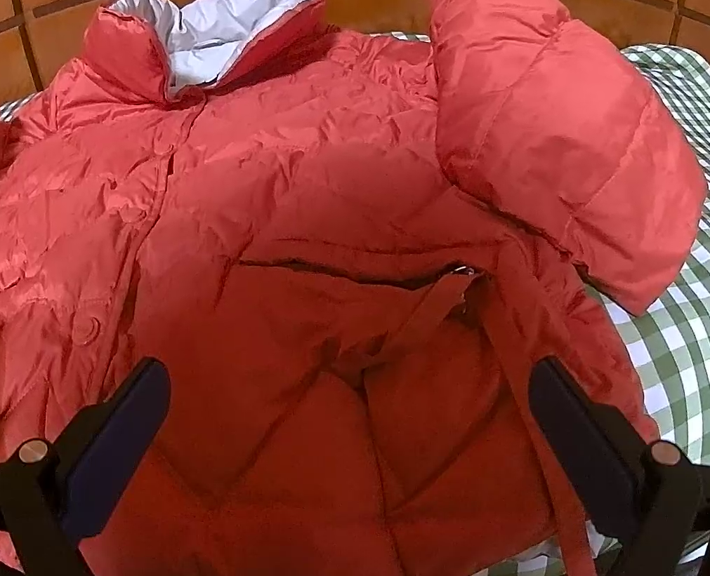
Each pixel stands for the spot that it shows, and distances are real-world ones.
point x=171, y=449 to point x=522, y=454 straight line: 0.122 m
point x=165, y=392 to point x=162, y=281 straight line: 0.135 m
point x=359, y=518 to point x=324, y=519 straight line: 0.011 m
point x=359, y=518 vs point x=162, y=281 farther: Point x=162, y=281
